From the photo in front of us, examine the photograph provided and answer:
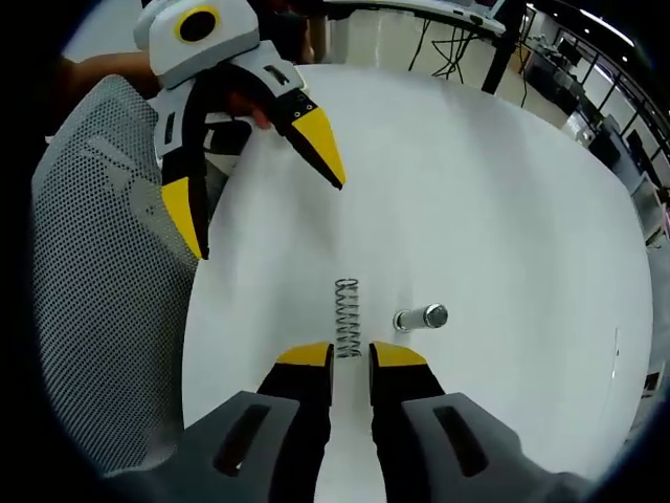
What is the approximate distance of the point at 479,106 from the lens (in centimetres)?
25.5

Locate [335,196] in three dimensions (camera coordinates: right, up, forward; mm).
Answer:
(-6, 44, 180)

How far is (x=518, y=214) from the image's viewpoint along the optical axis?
0.176m

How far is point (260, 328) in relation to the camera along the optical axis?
0.140 metres

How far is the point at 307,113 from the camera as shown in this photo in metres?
0.108

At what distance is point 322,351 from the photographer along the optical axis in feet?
0.332

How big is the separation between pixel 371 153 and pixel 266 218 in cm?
11.6

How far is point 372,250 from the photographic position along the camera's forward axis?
161 mm

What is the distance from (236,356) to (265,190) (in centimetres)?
14.0

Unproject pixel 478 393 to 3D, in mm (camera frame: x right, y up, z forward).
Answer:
(102, -108, 117)

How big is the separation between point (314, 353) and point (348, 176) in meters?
0.147

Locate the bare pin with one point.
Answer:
(422, 316)

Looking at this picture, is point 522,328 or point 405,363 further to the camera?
point 522,328

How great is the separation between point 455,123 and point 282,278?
0.275 metres

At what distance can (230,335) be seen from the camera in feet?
0.450

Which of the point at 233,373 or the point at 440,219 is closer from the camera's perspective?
the point at 233,373

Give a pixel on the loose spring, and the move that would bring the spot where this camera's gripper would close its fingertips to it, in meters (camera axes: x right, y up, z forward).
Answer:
(348,312), offset (-0.001, 0.020, 0.019)

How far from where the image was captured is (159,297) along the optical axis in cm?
14.9
